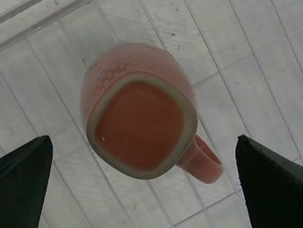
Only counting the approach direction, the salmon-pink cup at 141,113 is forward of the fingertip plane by 0.6 cm.
